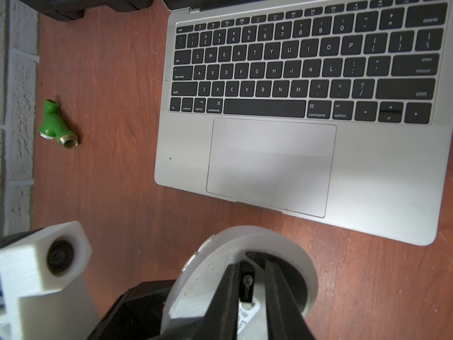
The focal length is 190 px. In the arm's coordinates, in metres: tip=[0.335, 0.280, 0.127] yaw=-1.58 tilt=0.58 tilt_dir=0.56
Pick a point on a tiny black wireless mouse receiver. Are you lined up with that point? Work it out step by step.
Tiny black wireless mouse receiver: pixel (246, 282)
Spot straight below the gripper: (254, 275)
Offset right in the picture ≈ -0.001 m
Offset up in the picture ≈ 0.002 m
Picture right, in the arm's axes = (cos(yaw), sin(yaw)) = (cos(-1.58), sin(-1.58)) = (-0.009, -1.000)
Picture up, in the arm's axes = (-sin(yaw), cos(yaw)) = (1.000, -0.009)
Move = offset right * picture right + offset up * picture up = -0.001 * (-0.009, -1.000) + 0.002 * (1.000, -0.009) = (0.002, 0.001) m
Target = tip + move = (0.335, 0.280) + (0.002, 0.001) = (0.337, 0.281) m
Length of the move = sqrt(0.002^2 + 0.001^2) = 0.002 m
Lined up (within 0.02 m)? 0.002 < 0.02, so yes
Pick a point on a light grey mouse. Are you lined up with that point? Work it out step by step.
Light grey mouse: pixel (285, 244)
Spot straight below the gripper: (254, 275)
Offset right in the picture ≈ 0.014 m
Offset up in the picture ≈ 0.015 m
Picture right, in the arm's axes = (cos(yaw), sin(yaw)) = (cos(-1.58), sin(-1.58)) = (-0.009, -1.000)
Picture up, in the arm's axes = (-sin(yaw), cos(yaw)) = (1.000, -0.009)
Move = offset right * picture right + offset up * picture up = 0.014 * (-0.009, -1.000) + 0.015 * (1.000, -0.009) = (0.015, -0.014) m
Target = tip + move = (0.335, 0.280) + (0.015, -0.014) = (0.350, 0.266) m
Length of the move = sqrt(0.015^2 + (-0.014)^2) = 0.021 m
Lined up (within 0.02 m)? 0.021 >= 0.02, so no
